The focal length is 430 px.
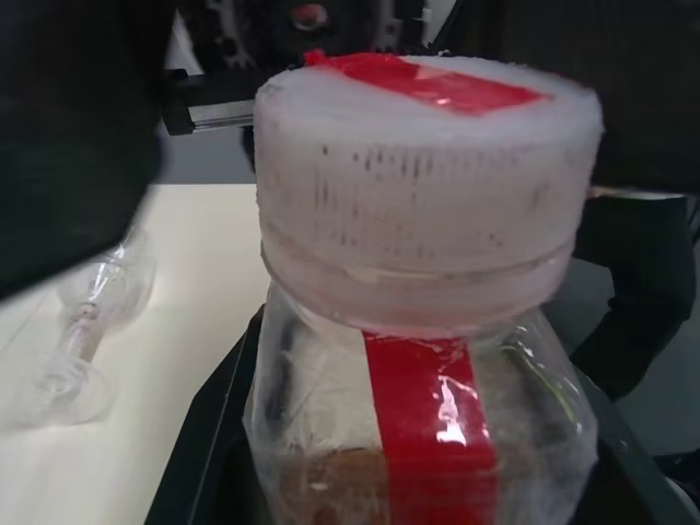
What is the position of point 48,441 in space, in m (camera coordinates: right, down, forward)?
(-0.192, 0.114, 0.272)

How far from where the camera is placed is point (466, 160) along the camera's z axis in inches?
2.78

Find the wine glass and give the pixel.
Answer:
[94, 318]

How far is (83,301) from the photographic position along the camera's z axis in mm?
326

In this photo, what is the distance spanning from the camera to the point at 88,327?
30.8 centimetres

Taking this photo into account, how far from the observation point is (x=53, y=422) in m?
0.282

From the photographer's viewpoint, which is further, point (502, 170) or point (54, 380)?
point (54, 380)

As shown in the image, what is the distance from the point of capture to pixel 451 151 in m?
0.070

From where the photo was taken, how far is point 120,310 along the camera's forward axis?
35.0 centimetres

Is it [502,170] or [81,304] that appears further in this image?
[81,304]

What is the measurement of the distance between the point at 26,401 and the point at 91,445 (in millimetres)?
65

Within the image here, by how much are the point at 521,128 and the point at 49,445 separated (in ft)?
1.071

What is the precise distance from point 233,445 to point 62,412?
299mm

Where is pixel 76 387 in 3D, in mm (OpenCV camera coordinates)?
(-183, 83, 285)

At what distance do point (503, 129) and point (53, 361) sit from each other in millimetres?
307

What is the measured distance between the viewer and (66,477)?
0.255m

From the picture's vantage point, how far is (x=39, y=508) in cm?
24.2
